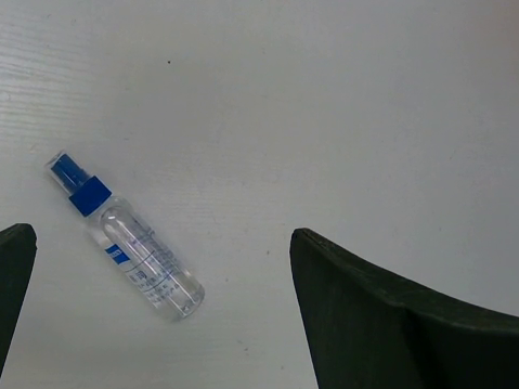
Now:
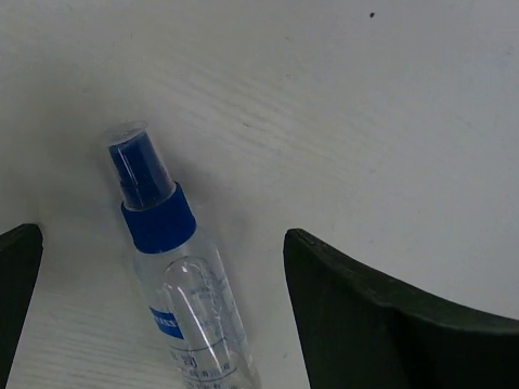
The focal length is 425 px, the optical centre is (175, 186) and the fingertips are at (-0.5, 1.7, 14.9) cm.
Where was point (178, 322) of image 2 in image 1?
[121, 248]
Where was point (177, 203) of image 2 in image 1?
[94, 181]
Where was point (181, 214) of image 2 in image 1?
[99, 186]
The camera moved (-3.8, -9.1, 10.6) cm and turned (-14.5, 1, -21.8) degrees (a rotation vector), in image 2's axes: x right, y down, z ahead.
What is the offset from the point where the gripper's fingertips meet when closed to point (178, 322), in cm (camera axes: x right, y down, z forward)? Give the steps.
Same point in image 1: (121, 248)
Lens distortion: small
Without the rotation = (121, 248) rotated by (14.5, -1, 21.8) degrees = (115, 116)
Parallax in y = 116 - 322 = -206 px
Pixels from centre = 116 - 186 = -70 px
Depth = (focal length · move down - pixels from centre · move ahead) / parallax = (425 · (-9.1) - (-70) · 10.6) / (-206) = (-3867.5 - (-742)) / (-206) = -3125.5 / (-206) = 15.2 cm
Right of the camera = (x - centre x) · depth / focal length = (178 - 175) · 15.2 / 425 = 0.1 cm
Down from the camera = (y - centre y) · depth / focal length = (322 - 186) · 15.2 / 425 = 4.9 cm
From the fingertips = (right, down, depth) - fingertips = (0.1, 4.9, 15.2) - (-0.5, 1.7, 14.9) = (0.6, 3.2, 0.3) cm
Between the fingers? no
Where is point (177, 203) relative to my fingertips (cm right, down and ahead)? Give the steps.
Same point in image 1: (94, 181)
Lens distortion: small
Without the rotation = (94, 181) rotated by (14.5, -1, 21.8) degrees = (112, 40)
Parallax in y = 40 - 203 = -163 px
Pixels from centre = 40 - 186 = -146 px
Depth = (focal length · move down - pixels from centre · move ahead) / parallax = (425 · (-9.1) - (-146) · 10.6) / (-163) = (-3867.5 - (-1547.6)) / (-163) = -2319.9 / (-163) = 14.2 cm
Right of the camera = (x - centre x) · depth / focal length = (177 - 175) · 14.2 / 425 = 0.1 cm
Down from the camera = (y - centre y) · depth / focal length = (203 - 186) · 14.2 / 425 = 0.6 cm
From the fingertips = (right, down, depth) - fingertips = (0.1, 0.6, 14.2) - (-0.5, 1.7, 14.9) = (0.6, -1.1, -0.7) cm
Between the fingers? maybe
